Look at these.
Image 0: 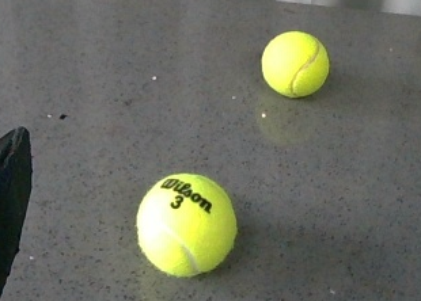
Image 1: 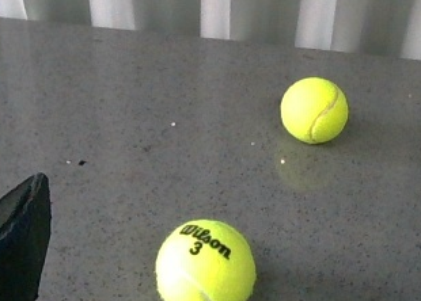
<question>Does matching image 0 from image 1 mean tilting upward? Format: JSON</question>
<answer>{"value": "no"}</answer>
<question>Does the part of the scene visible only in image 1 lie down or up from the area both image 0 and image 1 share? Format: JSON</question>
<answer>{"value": "up"}</answer>
